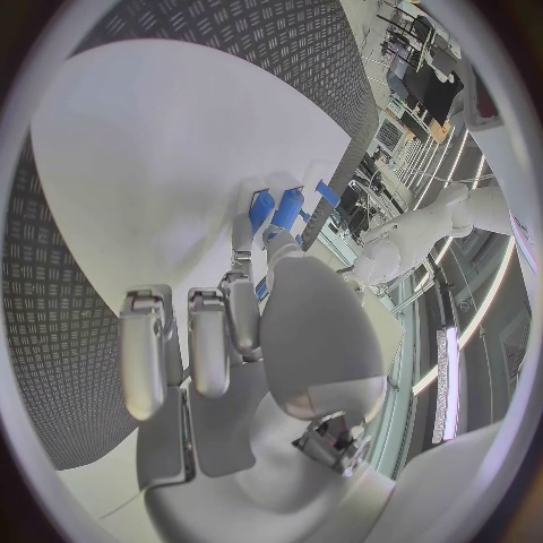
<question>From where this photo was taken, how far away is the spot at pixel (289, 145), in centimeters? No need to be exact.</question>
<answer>12 centimeters</answer>
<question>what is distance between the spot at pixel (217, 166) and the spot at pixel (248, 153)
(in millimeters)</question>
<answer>25 millimeters</answer>
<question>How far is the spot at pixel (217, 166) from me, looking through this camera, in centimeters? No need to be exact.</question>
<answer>8 centimeters</answer>
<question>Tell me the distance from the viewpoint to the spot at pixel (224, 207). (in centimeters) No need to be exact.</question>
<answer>11 centimeters</answer>
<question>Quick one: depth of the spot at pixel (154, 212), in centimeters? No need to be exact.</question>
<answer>7 centimeters</answer>
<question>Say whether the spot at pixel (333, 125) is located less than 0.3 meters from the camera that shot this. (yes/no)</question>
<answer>yes</answer>
